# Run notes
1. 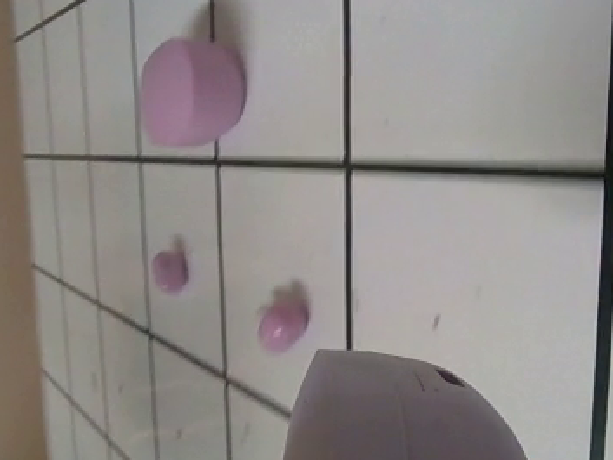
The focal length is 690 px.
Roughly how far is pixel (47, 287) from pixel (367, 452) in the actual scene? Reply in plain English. The straight-line distance between pixel (47, 287) and pixel (367, 452) is 23.6 inches.
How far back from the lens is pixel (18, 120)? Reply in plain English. Relative to the camera, pixel (18, 120) sits at a depth of 26.1 inches.
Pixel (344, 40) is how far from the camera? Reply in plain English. Relative to the camera, pixel (344, 40) sits at a depth of 8.9 inches.
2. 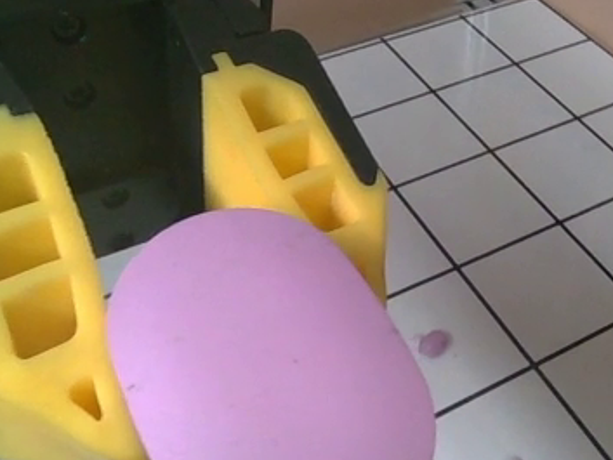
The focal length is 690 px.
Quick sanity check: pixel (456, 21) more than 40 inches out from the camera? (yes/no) no
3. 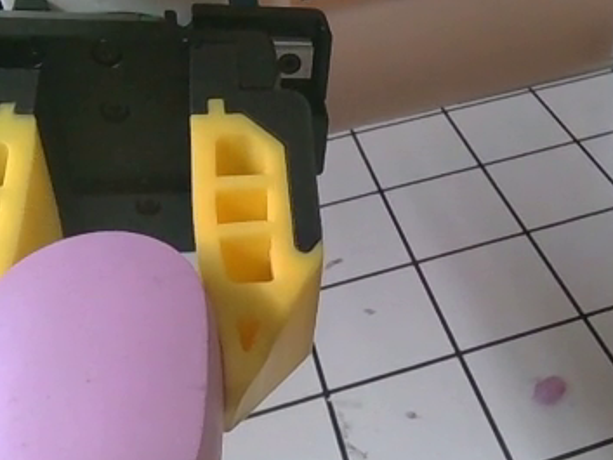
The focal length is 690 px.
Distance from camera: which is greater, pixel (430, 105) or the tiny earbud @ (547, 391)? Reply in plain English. Given pixel (430, 105) and the tiny earbud @ (547, 391), the farther one from the lens is pixel (430, 105).
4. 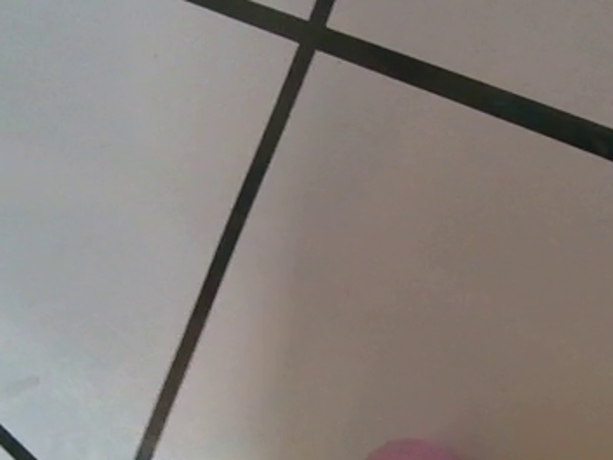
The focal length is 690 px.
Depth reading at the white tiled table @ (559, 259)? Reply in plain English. Seen from the camera, the white tiled table @ (559, 259) lies at a depth of 3.5 inches.
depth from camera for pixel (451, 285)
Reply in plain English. Judging by eye, pixel (451, 285) is 3.9 inches from the camera.
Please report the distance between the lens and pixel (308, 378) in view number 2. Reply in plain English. The camera sees pixel (308, 378) in view number 2 at a depth of 3.8 inches.
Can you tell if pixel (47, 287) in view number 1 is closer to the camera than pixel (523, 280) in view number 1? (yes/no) no
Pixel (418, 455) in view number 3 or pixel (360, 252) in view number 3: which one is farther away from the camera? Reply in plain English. Of pixel (418, 455) in view number 3 and pixel (360, 252) in view number 3, the more remote from the camera is pixel (360, 252) in view number 3.
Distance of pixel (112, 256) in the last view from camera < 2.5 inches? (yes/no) no
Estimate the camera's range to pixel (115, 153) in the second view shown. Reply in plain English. Seen from the camera, pixel (115, 153) in the second view shown lies at a depth of 6.4 inches.
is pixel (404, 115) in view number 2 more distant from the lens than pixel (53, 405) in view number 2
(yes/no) yes
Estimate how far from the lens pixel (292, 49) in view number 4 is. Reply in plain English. Pixel (292, 49) in view number 4 has a depth from the camera of 4.7 inches.
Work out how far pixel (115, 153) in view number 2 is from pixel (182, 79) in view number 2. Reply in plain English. The segment joining pixel (115, 153) in view number 2 and pixel (182, 79) in view number 2 has a length of 1.1 inches.
